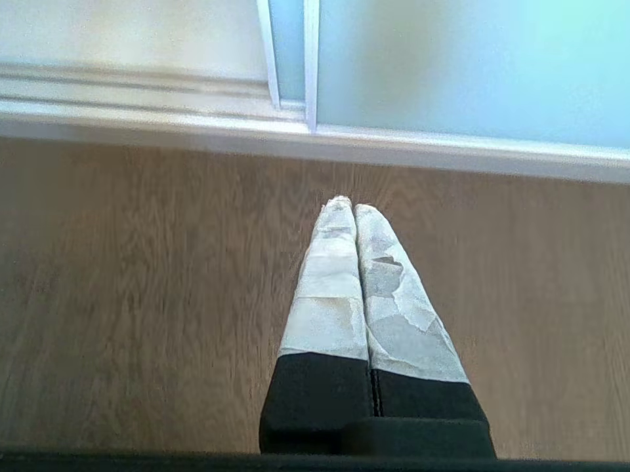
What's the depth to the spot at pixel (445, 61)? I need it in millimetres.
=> 514 mm
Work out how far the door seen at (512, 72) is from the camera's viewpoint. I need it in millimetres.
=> 523 mm
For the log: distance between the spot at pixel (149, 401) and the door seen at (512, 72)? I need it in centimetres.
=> 66.9 cm
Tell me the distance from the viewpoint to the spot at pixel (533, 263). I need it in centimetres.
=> 69.3 cm
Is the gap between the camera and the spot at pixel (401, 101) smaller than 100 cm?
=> Yes
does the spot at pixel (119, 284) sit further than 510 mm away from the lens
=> Yes
